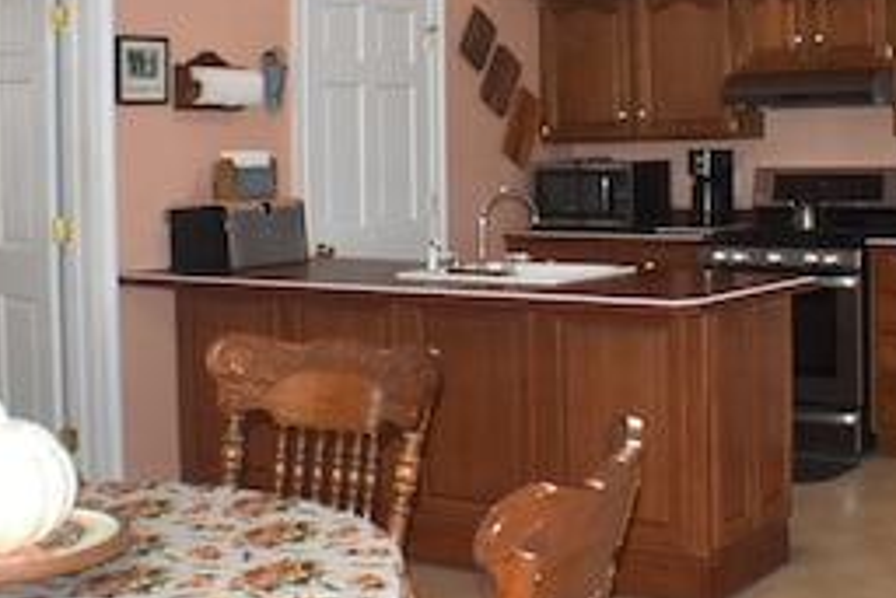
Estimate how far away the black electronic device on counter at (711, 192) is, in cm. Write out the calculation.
Edge pixels: (711, 146), (711, 227)
Physical size ≈ 37.0 cm
Size in pixels = 227 − 146 = 81 px
Focal length ≈ 1550 px
Distance from the camera = focal length × physical size ÷ size in pixels = 1550 × 37.0 ÷ 81 = 708.0 cm
